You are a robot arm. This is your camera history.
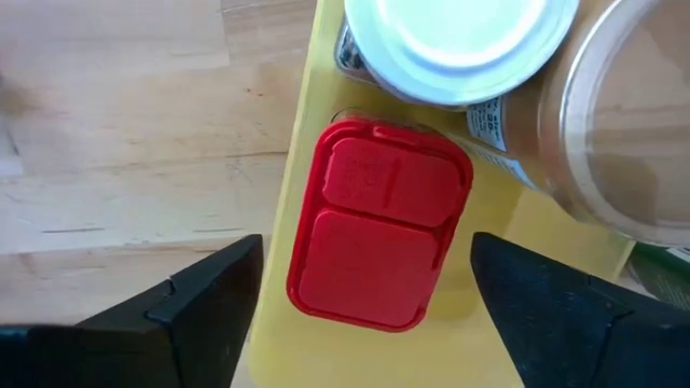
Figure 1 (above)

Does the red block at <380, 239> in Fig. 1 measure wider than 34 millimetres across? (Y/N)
Y
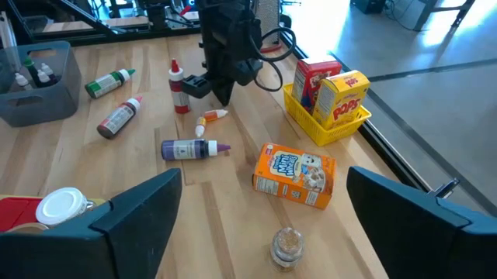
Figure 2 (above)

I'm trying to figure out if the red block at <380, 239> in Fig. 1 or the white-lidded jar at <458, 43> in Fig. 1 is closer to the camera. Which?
the white-lidded jar
